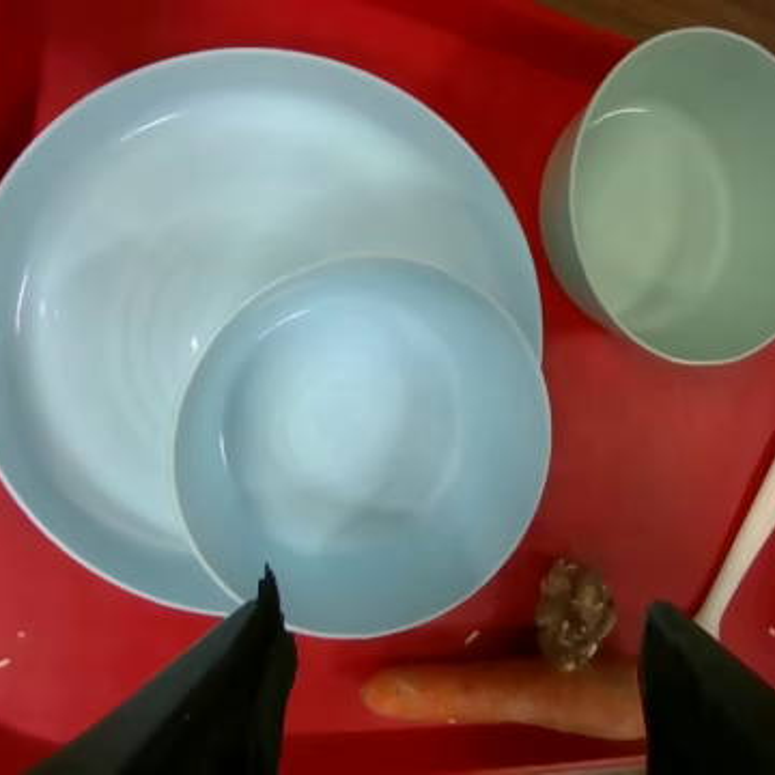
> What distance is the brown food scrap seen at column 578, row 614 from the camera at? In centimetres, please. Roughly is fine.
Looks like 29 centimetres.
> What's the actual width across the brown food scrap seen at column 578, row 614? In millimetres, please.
The brown food scrap seen at column 578, row 614: about 29 millimetres.
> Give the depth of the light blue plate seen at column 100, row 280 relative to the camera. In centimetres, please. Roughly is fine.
The light blue plate seen at column 100, row 280 sits about 22 centimetres away.
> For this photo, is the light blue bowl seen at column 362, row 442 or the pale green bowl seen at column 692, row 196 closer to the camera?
It looks like the light blue bowl is nearer.
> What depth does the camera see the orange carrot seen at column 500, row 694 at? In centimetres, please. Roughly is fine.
Around 28 centimetres.
